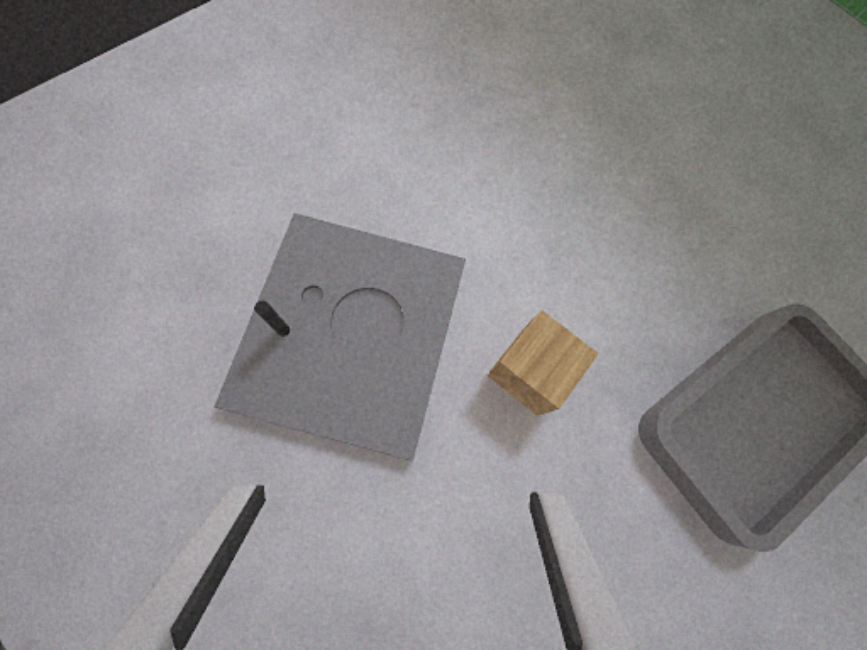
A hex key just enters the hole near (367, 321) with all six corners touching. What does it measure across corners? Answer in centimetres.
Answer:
4.6
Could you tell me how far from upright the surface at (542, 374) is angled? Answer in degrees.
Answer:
90
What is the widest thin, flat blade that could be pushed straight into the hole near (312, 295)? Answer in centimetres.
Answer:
1.4
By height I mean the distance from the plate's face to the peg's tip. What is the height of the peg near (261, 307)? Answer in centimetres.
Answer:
4.3
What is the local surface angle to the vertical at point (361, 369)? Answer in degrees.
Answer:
90
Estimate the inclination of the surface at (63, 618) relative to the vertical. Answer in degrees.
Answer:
90
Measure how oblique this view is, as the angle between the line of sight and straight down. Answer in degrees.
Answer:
17
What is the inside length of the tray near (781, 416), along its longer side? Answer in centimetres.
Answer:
13.1
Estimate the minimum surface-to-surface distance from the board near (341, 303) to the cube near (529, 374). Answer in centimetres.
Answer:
3.2
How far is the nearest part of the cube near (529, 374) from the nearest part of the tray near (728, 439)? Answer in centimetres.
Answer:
5.3
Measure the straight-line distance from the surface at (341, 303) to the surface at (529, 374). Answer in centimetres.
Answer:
12.7
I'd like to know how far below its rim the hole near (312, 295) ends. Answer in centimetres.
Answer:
0.4
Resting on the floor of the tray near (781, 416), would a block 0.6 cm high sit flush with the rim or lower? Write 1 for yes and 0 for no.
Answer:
1
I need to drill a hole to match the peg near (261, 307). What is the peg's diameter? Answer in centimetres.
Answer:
0.8
